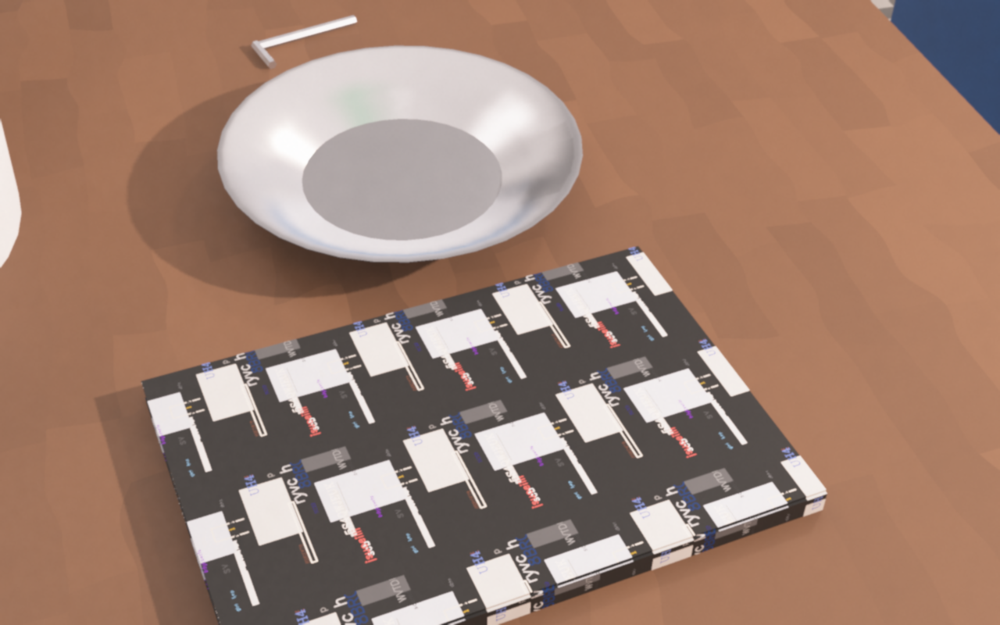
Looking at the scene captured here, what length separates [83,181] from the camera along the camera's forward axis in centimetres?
59.6

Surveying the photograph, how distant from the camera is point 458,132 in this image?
24.47 inches

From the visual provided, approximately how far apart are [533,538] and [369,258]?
0.462 feet

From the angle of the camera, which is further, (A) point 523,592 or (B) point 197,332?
(B) point 197,332

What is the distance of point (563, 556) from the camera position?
1.446 ft

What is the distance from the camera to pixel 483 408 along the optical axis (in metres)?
0.488

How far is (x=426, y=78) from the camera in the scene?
0.635 meters

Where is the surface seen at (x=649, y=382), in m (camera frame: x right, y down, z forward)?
(0.055, 0.026, 0.499)

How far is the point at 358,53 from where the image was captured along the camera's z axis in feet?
2.087

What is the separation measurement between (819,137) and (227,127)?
0.885ft

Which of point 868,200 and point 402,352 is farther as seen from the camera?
point 868,200

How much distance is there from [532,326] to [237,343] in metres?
0.114

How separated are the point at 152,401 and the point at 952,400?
0.295 meters

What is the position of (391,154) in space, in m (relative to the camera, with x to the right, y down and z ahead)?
(-0.049, -0.071, 0.608)

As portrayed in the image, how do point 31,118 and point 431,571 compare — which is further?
point 31,118

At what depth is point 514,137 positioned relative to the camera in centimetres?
61.0

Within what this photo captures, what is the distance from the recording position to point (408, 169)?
23.65 inches

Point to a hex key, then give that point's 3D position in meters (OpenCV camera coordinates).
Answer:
[298,36], at (-0.101, -0.139, 0.682)
